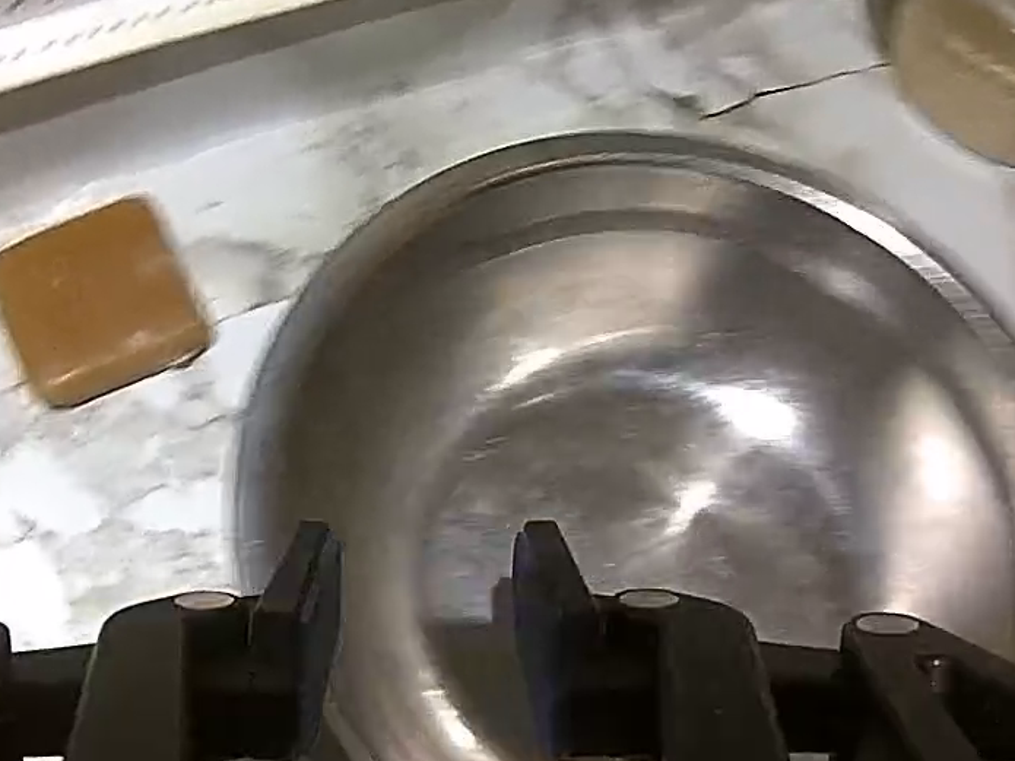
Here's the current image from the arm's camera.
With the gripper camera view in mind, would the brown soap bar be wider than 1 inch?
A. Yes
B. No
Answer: A.
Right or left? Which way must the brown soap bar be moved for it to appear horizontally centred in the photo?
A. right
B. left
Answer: A.
